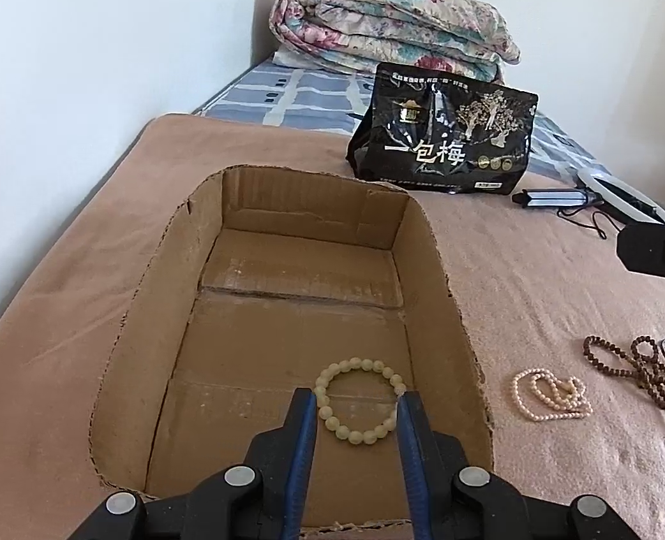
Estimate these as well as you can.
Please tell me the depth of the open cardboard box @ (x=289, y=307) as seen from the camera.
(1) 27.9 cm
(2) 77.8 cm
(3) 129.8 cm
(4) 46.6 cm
1
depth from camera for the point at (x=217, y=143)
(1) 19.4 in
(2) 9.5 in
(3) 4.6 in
1
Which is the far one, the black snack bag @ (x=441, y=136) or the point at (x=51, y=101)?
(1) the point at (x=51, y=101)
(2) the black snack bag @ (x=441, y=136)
2
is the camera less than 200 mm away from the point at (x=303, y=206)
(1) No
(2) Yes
1
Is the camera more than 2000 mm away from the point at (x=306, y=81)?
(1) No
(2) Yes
1
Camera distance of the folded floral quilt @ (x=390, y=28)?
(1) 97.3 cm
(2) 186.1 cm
1
